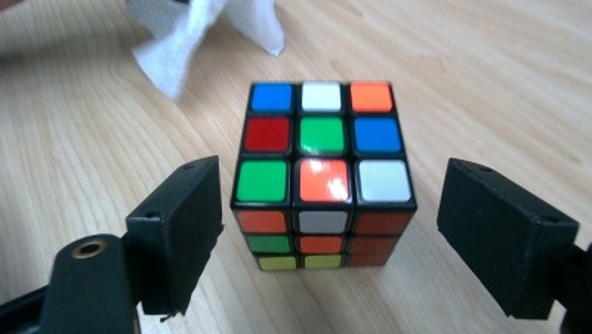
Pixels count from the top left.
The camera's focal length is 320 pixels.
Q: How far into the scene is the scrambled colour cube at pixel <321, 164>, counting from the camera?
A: 4.1 inches
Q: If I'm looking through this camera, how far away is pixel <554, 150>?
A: 6.8 inches
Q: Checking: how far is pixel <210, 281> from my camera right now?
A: 5.4 inches
